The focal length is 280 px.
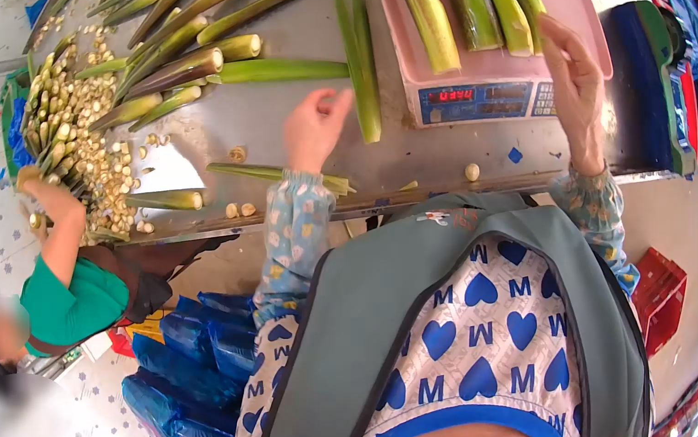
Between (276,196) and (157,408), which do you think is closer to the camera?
(276,196)

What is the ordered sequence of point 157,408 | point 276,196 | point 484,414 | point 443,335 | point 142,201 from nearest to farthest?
1. point 484,414
2. point 443,335
3. point 276,196
4. point 142,201
5. point 157,408

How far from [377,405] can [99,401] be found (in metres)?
3.034

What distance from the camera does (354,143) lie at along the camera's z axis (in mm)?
490

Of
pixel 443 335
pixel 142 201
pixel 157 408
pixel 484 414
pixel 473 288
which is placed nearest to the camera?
pixel 484 414

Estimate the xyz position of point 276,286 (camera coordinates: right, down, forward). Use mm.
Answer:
(-96, 90, 358)

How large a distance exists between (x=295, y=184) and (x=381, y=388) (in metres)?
0.258

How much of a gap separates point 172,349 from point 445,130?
1439 mm

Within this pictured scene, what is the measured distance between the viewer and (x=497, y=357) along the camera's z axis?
0.146m

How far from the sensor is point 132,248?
0.601 meters

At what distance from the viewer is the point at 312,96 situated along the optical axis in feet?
1.200

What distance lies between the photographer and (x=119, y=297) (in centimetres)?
54.2

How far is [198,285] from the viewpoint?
167.7 centimetres

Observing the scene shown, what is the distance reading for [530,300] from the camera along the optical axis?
0.164 metres

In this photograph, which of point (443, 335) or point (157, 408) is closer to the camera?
point (443, 335)

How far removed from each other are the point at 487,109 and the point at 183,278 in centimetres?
198.8

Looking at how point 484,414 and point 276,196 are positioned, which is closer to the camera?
point 484,414

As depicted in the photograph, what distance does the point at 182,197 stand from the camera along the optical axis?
560 millimetres

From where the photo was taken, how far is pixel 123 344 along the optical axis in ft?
5.982

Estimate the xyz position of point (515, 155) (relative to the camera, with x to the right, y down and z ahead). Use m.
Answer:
(0.295, -0.110, 0.424)

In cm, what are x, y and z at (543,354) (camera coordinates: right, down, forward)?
(12.9, 8.6, 13.4)

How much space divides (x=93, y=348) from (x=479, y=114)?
250.5 cm

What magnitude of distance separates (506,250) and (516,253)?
0.033 feet
